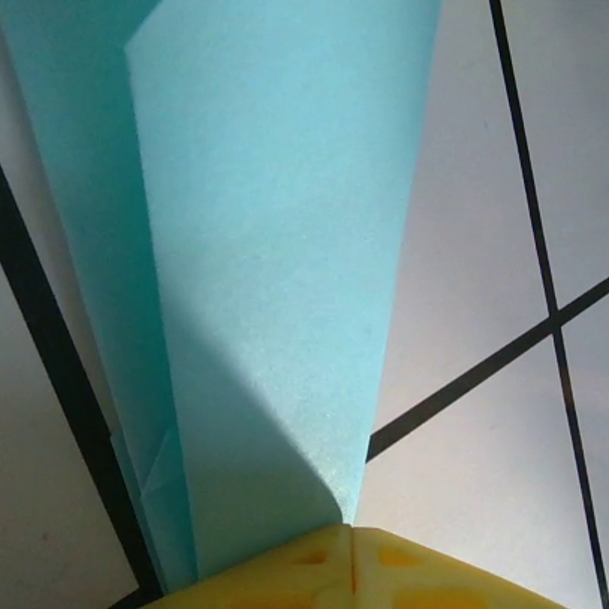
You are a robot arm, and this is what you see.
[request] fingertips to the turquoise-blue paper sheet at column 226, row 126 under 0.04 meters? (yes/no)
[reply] No
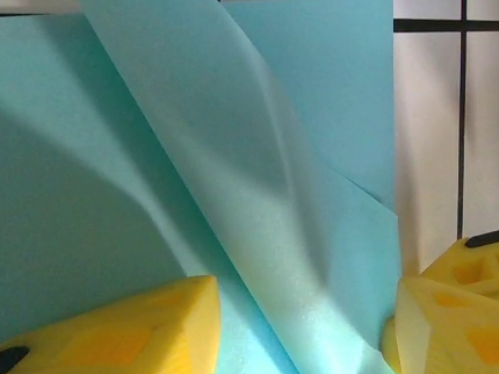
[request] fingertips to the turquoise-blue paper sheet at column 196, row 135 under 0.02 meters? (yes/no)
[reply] No
